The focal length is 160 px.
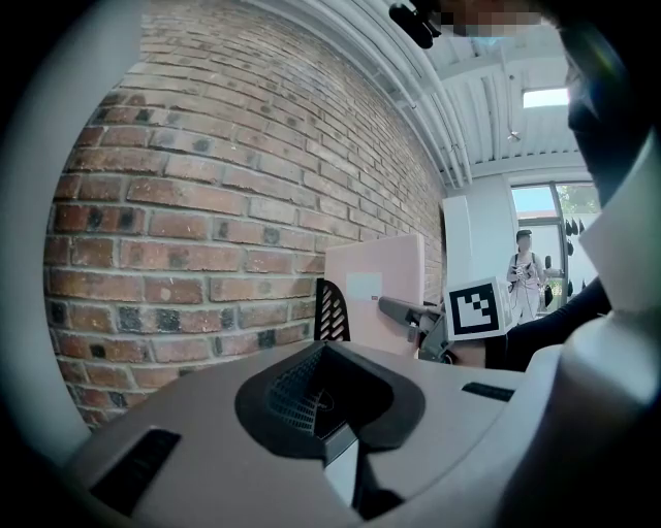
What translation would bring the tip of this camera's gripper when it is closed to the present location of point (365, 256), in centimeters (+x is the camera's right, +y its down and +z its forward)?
(6.7, -6.9, 20.9)

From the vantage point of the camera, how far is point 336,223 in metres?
0.470

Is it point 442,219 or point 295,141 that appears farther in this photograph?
point 442,219

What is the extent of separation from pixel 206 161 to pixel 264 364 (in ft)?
1.245

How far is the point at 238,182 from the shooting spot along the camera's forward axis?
0.284 m

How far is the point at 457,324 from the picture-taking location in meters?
0.138

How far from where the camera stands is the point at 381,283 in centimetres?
28.5

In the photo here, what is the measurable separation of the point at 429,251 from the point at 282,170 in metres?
1.268

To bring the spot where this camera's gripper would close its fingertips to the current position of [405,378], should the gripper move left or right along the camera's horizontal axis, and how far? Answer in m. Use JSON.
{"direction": "right", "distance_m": 0.027}

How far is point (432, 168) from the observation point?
1.646m

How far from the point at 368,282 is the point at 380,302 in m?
0.051

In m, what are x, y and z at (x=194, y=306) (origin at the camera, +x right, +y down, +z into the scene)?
(-0.251, 0.081, 0.233)

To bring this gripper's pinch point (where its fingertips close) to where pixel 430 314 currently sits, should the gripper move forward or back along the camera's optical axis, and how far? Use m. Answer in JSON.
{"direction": "forward", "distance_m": 0.067}

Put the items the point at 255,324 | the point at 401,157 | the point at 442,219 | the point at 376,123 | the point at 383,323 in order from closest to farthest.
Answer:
the point at 383,323, the point at 255,324, the point at 376,123, the point at 401,157, the point at 442,219

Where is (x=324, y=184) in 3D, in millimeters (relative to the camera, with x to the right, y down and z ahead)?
(-13, -242, 443)

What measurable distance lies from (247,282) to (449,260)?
191.4cm

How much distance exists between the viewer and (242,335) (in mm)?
289

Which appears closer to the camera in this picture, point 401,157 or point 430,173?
point 401,157

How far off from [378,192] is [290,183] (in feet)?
1.438

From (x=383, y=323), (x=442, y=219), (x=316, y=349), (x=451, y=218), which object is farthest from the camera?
(x=442, y=219)

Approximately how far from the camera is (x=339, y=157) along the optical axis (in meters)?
0.486

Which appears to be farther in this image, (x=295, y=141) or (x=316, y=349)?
(x=295, y=141)

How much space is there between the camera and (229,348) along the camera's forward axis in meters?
0.269

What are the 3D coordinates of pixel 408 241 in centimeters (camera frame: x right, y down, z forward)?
(14.0, -3.9, 25.8)

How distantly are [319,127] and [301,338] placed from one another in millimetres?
664

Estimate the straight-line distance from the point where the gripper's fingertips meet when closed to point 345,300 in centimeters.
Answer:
23.3

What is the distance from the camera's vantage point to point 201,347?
0.233 metres
